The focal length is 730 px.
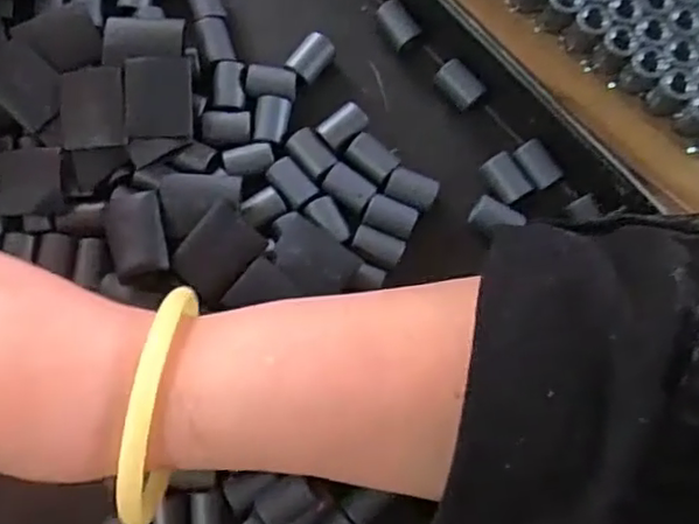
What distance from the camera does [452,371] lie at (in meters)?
0.205

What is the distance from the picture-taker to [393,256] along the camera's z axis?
0.287 m

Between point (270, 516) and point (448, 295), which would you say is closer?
point (448, 295)

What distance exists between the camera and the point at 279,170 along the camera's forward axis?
0.291m

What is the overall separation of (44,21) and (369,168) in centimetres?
14.4

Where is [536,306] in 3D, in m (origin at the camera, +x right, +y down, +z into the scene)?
(0.054, 0.013, 0.212)

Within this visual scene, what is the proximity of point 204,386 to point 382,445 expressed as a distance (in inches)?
2.04

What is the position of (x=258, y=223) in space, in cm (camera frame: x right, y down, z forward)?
(-3.6, -1.5, 28.7)

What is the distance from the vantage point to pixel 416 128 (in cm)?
31.3

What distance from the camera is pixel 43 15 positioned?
0.950ft

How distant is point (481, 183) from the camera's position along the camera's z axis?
307 millimetres

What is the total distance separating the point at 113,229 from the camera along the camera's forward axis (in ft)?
0.912

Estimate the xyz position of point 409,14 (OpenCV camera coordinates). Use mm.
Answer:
(25, -105, 305)

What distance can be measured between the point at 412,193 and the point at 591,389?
116 millimetres

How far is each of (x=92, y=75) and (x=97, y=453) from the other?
0.517ft

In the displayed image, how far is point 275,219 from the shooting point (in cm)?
28.8

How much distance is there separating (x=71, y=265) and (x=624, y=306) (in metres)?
0.200

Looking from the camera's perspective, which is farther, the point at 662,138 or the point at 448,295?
the point at 662,138

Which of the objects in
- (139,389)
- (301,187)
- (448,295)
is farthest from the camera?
(301,187)

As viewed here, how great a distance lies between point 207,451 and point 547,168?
7.08 inches

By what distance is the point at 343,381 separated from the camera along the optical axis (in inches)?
8.04

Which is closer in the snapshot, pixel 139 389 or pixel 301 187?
pixel 139 389

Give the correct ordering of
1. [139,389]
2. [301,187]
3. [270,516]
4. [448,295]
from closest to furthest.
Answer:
1. [139,389]
2. [448,295]
3. [270,516]
4. [301,187]
